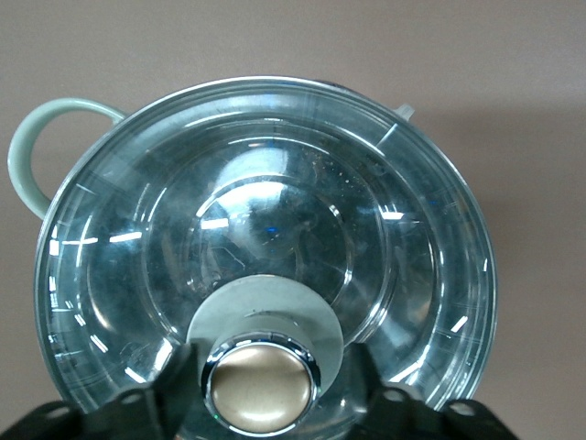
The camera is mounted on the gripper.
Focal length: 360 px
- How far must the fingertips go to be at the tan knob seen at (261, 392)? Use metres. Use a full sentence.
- The tan knob seen at (261, 392) is located 0.030 m from the end effector's fingertips.
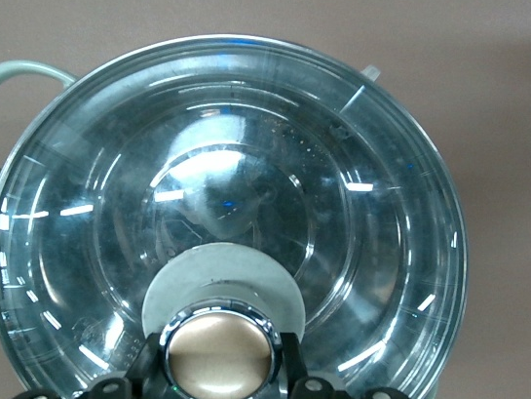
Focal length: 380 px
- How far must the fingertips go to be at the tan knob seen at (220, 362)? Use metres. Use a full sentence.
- The tan knob seen at (220, 362) is located 0.026 m from the end effector's fingertips.
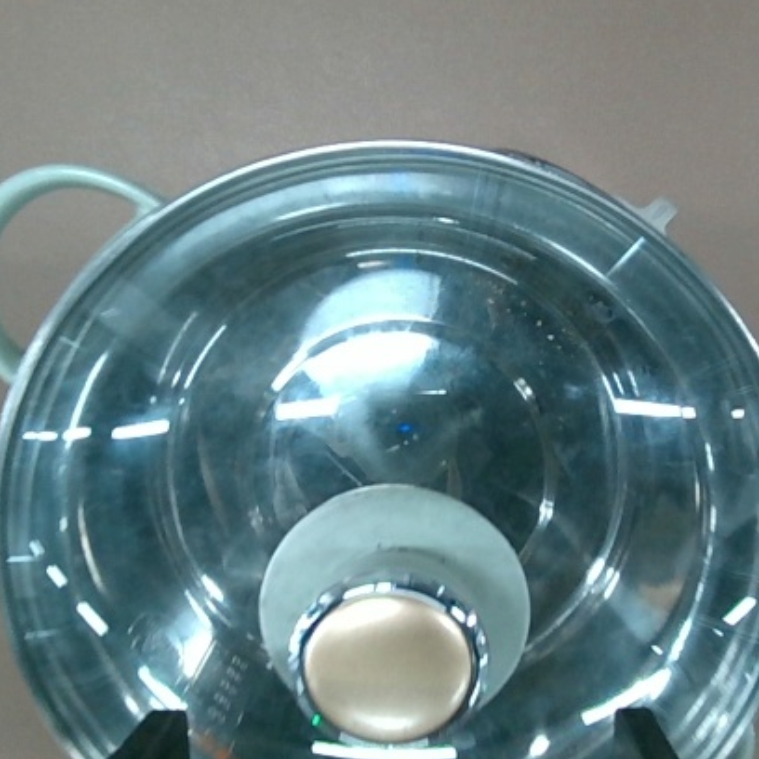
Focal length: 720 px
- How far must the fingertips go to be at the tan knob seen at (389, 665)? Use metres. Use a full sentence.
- The tan knob seen at (389, 665) is located 0.014 m from the end effector's fingertips.
